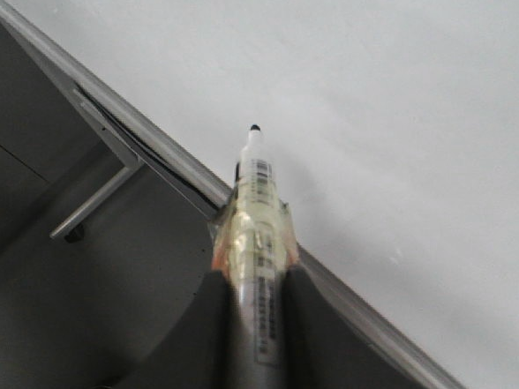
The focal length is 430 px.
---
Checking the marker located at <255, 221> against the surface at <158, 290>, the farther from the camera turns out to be the surface at <158, 290>.
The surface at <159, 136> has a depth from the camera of 33.1cm.
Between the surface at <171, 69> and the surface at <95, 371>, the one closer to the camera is the surface at <171, 69>.
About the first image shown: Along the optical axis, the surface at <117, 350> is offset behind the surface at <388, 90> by 93.1cm.
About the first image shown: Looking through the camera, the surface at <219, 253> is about 12.6cm away.
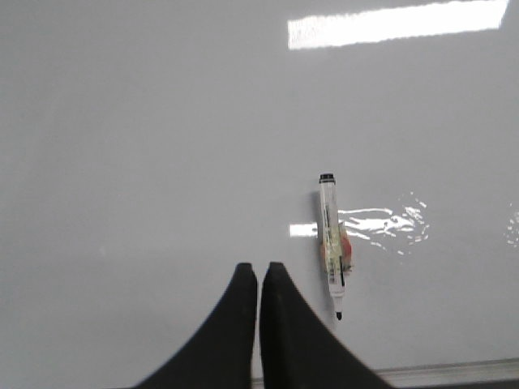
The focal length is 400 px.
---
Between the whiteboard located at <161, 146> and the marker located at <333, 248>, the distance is 20.2cm.
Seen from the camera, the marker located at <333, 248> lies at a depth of 37.4cm.
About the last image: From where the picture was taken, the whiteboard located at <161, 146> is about 41.7cm away.
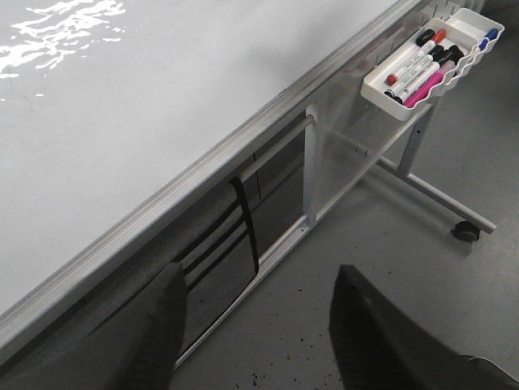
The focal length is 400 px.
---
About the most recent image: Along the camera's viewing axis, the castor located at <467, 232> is 118.4cm out.
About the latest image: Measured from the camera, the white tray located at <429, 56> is 62.3cm away.
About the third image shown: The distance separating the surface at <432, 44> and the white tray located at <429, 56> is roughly 2.9cm.
